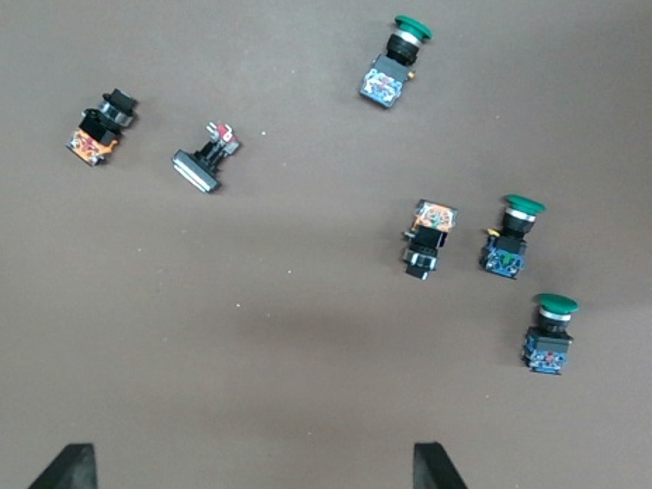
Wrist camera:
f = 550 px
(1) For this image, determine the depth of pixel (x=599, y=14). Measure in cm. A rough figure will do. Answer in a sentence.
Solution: Pixel (x=599, y=14) sits 53 centimetres from the camera.
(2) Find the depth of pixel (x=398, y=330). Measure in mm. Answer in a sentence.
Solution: Relative to the camera, pixel (x=398, y=330) sits at a depth of 589 millimetres.
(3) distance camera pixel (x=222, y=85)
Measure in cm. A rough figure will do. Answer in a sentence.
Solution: Along the camera's viewing axis, pixel (x=222, y=85) is 54 centimetres out.
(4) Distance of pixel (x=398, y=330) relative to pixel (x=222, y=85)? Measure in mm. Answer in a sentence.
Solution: Going straight from pixel (x=222, y=85) to pixel (x=398, y=330) covers 314 millimetres.
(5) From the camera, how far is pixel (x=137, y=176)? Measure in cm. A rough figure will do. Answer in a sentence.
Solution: The range from the camera to pixel (x=137, y=176) is 56 centimetres.
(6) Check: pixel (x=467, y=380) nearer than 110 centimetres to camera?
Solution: yes
